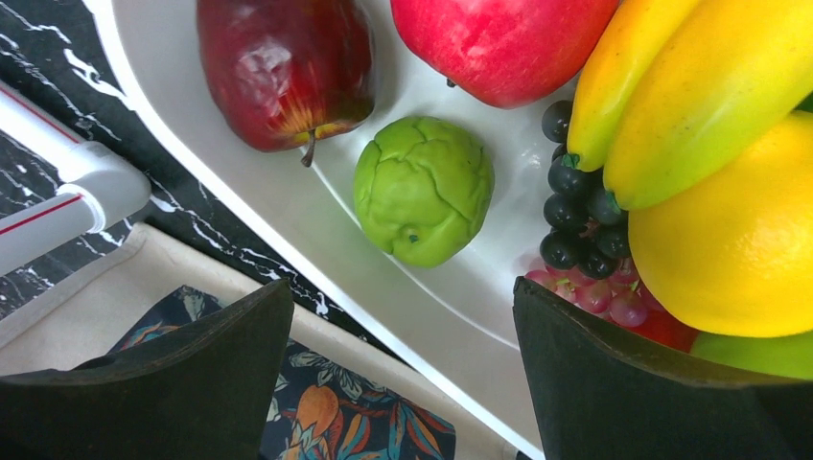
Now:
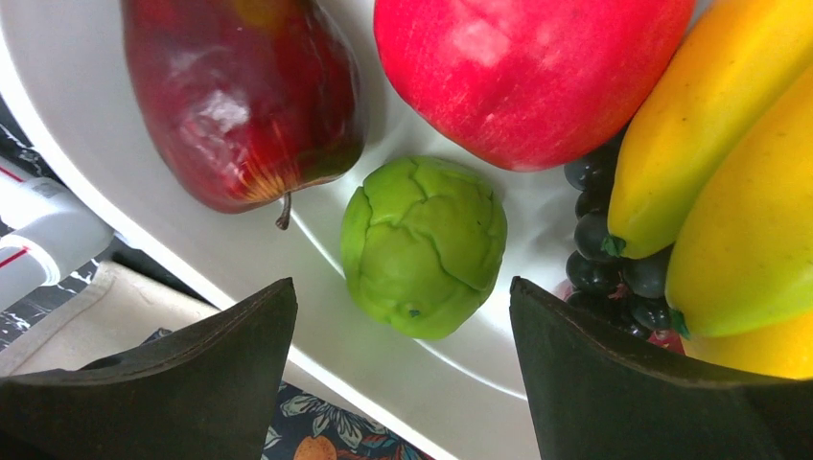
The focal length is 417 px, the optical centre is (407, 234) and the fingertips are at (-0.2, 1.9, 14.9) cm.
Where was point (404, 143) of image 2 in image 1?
[407, 111]
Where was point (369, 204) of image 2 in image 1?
[379, 148]
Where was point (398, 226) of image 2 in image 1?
[402, 160]
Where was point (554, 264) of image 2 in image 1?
[537, 221]
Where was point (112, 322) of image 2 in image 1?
[143, 276]
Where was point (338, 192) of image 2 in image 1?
[352, 150]
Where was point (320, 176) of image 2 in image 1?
[341, 119]
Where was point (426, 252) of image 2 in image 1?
[425, 180]
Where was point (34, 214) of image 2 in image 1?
[86, 169]
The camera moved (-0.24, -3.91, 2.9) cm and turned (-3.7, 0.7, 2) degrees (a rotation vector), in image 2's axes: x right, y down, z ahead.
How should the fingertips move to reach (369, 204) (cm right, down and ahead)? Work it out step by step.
Match in image 1: (379, 148)
Lens distortion: small
With the camera's turn undone = (379, 148) rotated by (3.7, -0.7, -2) degrees = (370, 121)
Disparity in y = 121 - 204 = -83 px
Pixels from centre = 121 - 234 = -113 px
Depth = (focal length * move down - pixels from centre * move ahead) / disparity = (417 * (-3.91) - (-113) * 2.9) / (-83) = (-1630.47 - (-327.7)) / (-83) = -1302.77 / (-83) = 15.7 cm
Right of the camera = (x - centre x) * depth / focal length = (369 - 407) * 15.7 / 417 = -1.4 cm
Down from the camera = (y - centre y) * depth / focal length = (204 - 234) * 15.7 / 417 = -1.1 cm
Offset = (right, down, depth) - fingertips = (-1.4, -1.1, 15.7) - (-0.2, 1.9, 14.9) = (-1.2, -3.0, 0.8) cm
If I closed now, would that point be between the fingertips? no
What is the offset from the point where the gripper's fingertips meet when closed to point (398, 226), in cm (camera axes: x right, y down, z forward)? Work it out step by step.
Match in image 1: (402, 160)
Lens distortion: small
With the camera's turn undone = (402, 160) rotated by (3.7, -0.7, -2) degrees = (394, 132)
Disparity in y = 132 - 226 = -94 px
Pixels from centre = 132 - 234 = -102 px
Depth = (focal length * move down - pixels from centre * move ahead) / disparity = (417 * (-3.91) - (-102) * 2.9) / (-94) = (-1630.47 - (-295.8)) / (-94) = -1334.67 / (-94) = 14.2 cm
Right of the camera = (x - centre x) * depth / focal length = (398 - 407) * 14.2 / 417 = -0.3 cm
Down from the camera = (y - centre y) * depth / focal length = (226 - 234) * 14.2 / 417 = -0.3 cm
Offset = (right, down, depth) - fingertips = (-0.3, -0.3, 14.2) - (-0.2, 1.9, 14.9) = (-0.1, -2.2, -0.7) cm
If I closed now, would that point be between the fingertips? no
